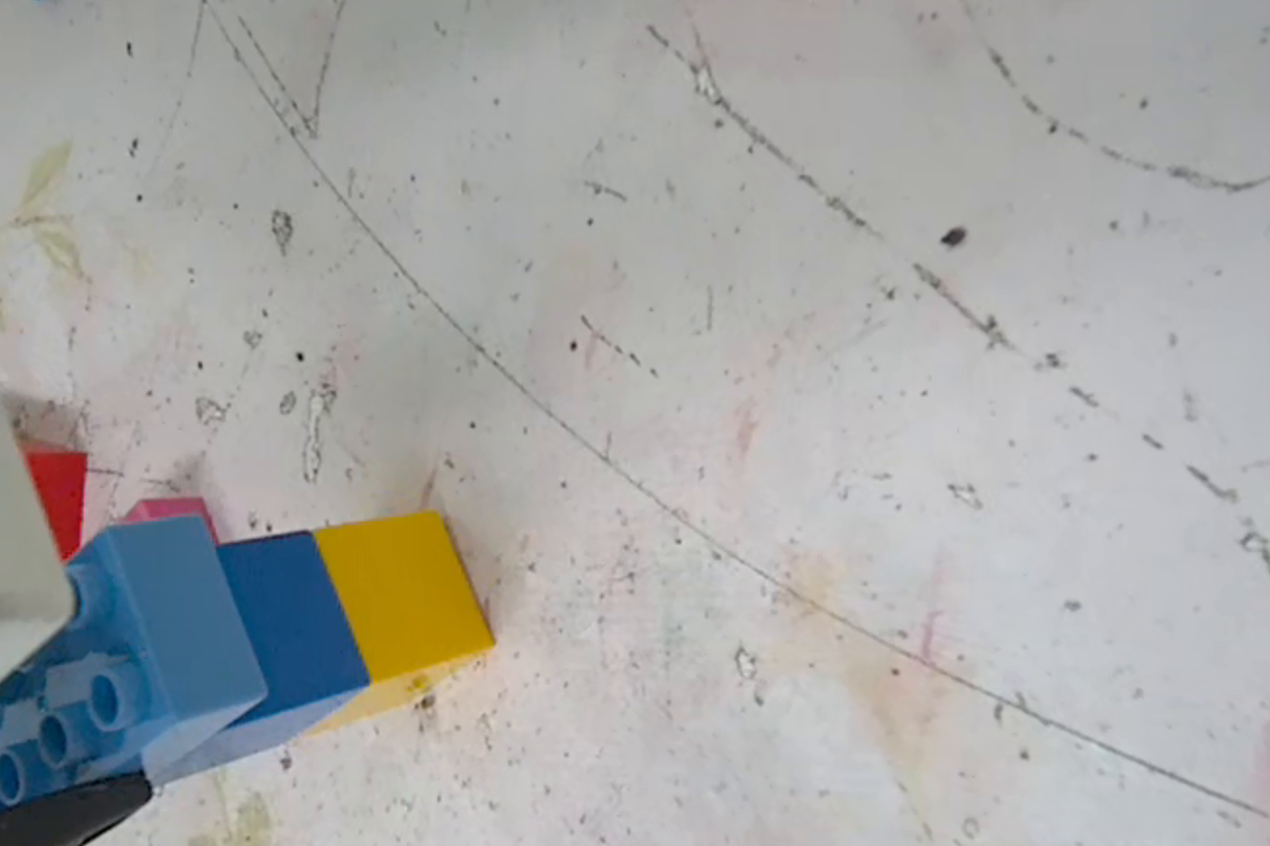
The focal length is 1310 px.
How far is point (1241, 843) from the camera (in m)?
0.193
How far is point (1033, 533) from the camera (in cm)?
21.2
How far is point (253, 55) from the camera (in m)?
0.329
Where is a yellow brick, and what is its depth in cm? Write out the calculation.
Location: (405, 590)
Edges: (383, 520), (412, 699)
Apparent size = sqrt((412 - 383)^2 + (699 - 520)^2) = 181 px
Actual size: about 3.5 cm
Distance from the camera = focal length * actual size / apparent size = 1310 * 3.5 / 181 = 25.3 cm
